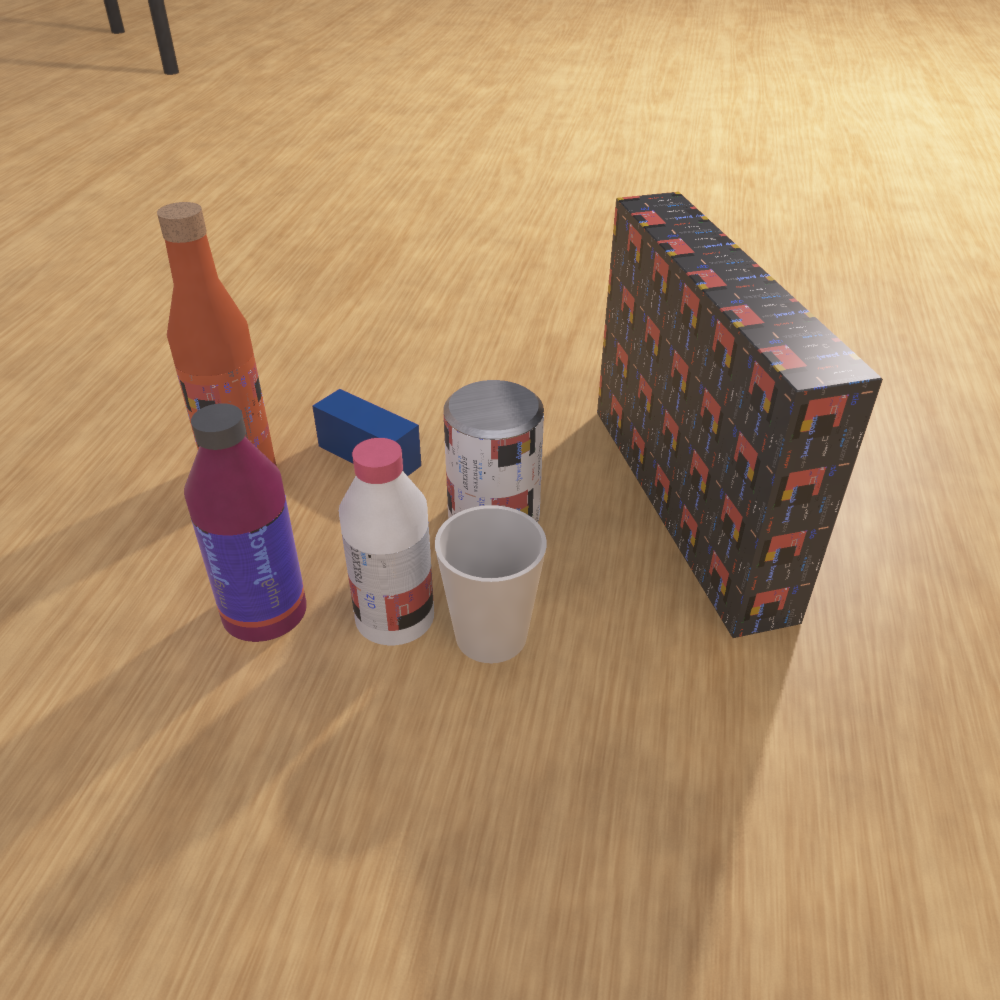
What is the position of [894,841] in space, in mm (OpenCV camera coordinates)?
(226, 195, 506)

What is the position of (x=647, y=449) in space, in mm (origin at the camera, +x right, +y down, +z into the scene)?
(120, -41, 721)

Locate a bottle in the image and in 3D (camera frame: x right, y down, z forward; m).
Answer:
(387,546), at (-0.071, 0.029, 0.556)

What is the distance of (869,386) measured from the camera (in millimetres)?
500

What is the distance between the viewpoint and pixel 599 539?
69.9cm

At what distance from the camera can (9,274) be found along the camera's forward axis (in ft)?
3.442

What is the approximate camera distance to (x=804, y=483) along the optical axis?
0.537m

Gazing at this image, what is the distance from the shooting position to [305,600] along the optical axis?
64.0 cm

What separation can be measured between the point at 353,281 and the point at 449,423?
1.538 ft

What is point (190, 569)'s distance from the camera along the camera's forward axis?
673 millimetres

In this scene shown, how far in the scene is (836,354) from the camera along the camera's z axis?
51.8 cm

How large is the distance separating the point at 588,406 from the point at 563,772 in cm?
39.7

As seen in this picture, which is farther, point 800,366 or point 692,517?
point 692,517

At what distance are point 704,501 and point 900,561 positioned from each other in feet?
0.581

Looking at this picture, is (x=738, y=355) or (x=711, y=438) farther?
(x=711, y=438)

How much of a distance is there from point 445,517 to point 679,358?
0.225 m

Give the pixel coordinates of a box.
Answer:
[728,409]

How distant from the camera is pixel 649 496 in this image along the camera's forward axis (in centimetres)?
73.3

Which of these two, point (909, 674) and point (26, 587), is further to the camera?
point (26, 587)
